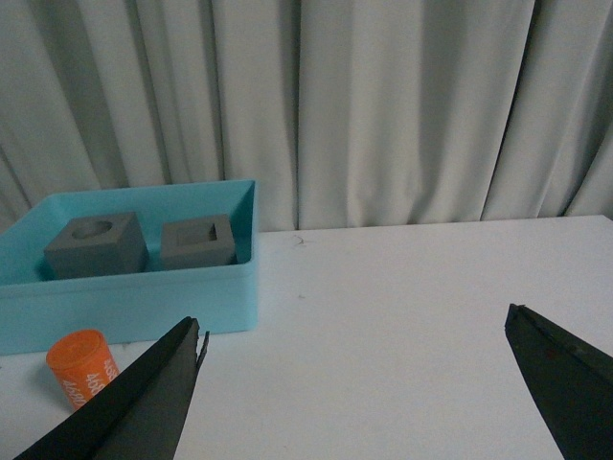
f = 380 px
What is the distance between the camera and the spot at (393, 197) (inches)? It's 24.9 in away.
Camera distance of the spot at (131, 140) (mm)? It's 545 mm away.
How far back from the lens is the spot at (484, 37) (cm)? Depth: 48.8 cm.
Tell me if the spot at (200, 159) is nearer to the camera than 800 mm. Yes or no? Yes
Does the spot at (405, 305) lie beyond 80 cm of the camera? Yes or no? No
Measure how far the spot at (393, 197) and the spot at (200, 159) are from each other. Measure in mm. Close to 313 mm.
